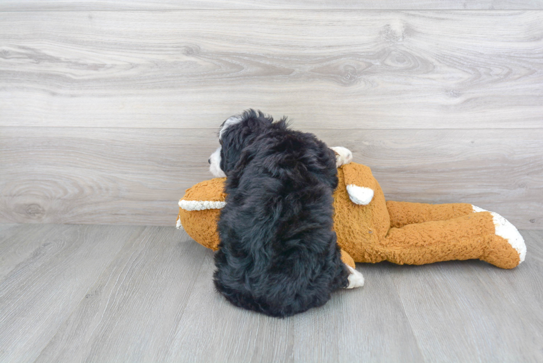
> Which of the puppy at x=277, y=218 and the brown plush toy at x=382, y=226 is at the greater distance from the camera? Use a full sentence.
Depth comparison of the puppy at x=277, y=218 and the brown plush toy at x=382, y=226: the farther is the brown plush toy.
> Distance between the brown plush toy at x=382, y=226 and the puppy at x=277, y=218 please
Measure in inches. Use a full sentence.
The distance separating the brown plush toy at x=382, y=226 and the puppy at x=277, y=218 is roughly 8.9in.
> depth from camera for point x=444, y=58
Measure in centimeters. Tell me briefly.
Point x=444, y=58 lies at roughly 91.5cm from the camera.
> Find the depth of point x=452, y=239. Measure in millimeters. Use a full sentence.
Seen from the camera, point x=452, y=239 lies at a depth of 827mm.
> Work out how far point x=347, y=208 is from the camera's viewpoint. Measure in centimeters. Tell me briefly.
In this image, the depth of point x=347, y=208 is roughly 83.7cm.
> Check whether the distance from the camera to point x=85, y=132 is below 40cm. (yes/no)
no
